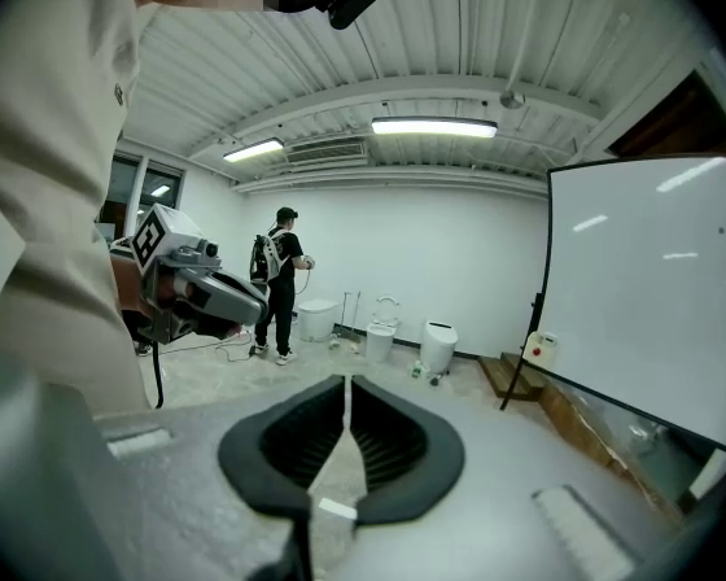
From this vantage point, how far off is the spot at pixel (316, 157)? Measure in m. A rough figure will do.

Looks like 2.52 meters.

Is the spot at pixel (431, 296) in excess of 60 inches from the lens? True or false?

True.

